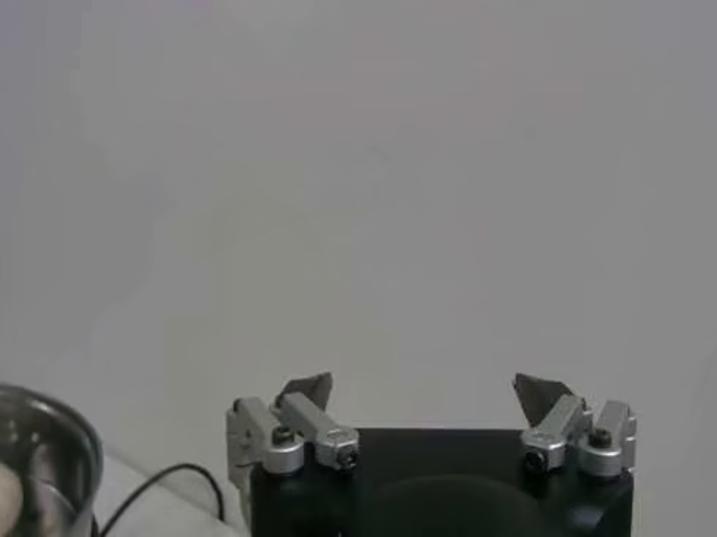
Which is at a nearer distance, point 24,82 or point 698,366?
point 698,366

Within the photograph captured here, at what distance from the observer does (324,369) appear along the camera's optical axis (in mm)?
503

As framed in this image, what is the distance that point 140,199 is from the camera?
616 millimetres

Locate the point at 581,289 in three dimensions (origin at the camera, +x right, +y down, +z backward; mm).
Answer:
(181, 17, -371)

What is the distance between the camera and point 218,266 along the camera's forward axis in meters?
0.562

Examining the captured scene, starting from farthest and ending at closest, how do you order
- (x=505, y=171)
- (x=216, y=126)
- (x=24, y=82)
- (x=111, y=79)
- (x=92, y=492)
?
(x=24, y=82)
(x=111, y=79)
(x=216, y=126)
(x=505, y=171)
(x=92, y=492)

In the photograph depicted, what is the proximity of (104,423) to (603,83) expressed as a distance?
2.390ft

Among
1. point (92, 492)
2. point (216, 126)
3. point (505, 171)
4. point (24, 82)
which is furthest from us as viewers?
point (24, 82)

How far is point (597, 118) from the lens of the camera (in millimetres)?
356

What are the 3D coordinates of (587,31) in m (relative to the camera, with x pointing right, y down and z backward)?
(0.178, -0.184, -0.354)

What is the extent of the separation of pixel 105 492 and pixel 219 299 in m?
0.284

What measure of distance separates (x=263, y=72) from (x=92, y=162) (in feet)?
0.961

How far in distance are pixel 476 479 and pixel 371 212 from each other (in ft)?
1.134

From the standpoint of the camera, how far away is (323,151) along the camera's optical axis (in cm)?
48.2

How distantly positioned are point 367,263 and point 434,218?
8.2cm

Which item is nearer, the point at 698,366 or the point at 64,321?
the point at 698,366

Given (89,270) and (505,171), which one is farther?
(89,270)

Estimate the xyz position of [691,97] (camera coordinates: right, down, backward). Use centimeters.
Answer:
(24.2, -12.5, -32.4)

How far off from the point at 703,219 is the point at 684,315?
0.238 ft

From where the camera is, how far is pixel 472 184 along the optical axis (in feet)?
1.346

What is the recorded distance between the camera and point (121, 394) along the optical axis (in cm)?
66.6

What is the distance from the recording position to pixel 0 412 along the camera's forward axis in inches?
15.77

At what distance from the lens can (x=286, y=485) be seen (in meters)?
0.138
